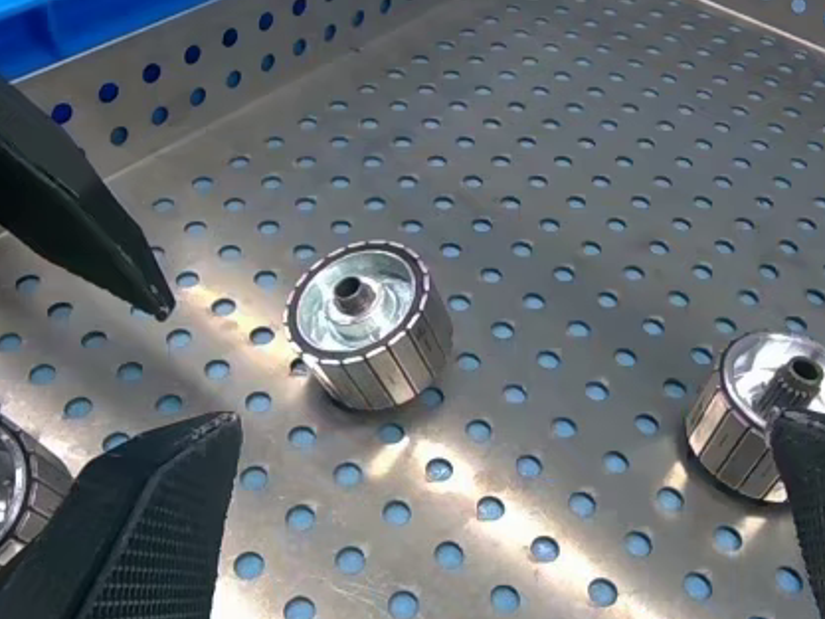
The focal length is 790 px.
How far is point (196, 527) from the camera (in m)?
0.085
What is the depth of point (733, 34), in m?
0.373
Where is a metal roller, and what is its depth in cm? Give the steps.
Position in the image: (368, 317)
Opposite edges: (332, 254), (410, 401)
Span in pixels = sqrt((410 - 332)^2 + (401 - 254)^2) = 166 px
True span: about 4.4 cm
Distance = focal length * true span / span in pixels = 790 * 4.4 / 166 = 20.9 cm
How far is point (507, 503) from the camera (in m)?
0.199
